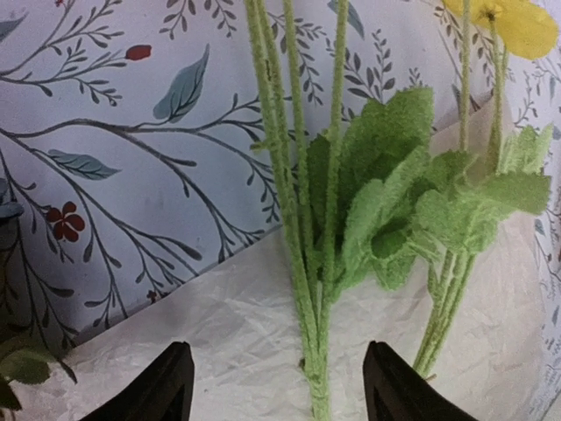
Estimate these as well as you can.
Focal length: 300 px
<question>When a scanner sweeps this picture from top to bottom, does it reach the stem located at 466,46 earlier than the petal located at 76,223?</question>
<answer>Yes.</answer>
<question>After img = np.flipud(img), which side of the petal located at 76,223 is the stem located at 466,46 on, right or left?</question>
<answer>Right.</answer>
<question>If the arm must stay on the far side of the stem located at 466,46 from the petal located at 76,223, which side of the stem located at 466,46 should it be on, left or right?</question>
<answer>Right.</answer>
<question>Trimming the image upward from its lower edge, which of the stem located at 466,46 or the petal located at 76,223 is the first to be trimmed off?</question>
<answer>The petal.</answer>
